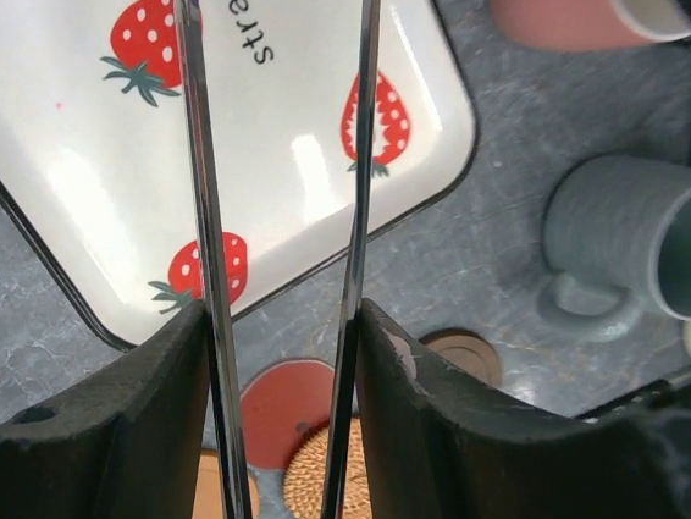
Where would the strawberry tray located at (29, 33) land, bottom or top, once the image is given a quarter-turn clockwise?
top
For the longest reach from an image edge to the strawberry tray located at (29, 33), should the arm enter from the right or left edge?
right
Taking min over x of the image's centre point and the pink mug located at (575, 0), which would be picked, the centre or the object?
the centre
